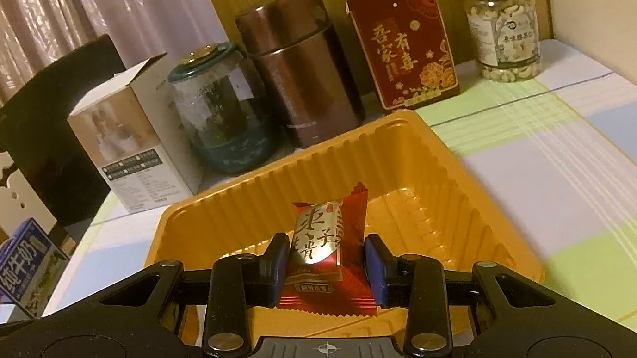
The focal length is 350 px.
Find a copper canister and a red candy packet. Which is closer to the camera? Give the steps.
Copper canister: at (290, 38), depth: about 38.4 cm
Red candy packet: at (326, 278), depth: about 12.3 cm
Comparison: 12.3 < 38.4
Closer: red candy packet
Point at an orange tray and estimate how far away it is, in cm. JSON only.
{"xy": [429, 207], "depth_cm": 28.5}
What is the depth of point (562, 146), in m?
0.291
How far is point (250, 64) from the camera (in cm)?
43.3
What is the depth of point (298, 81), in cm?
41.0
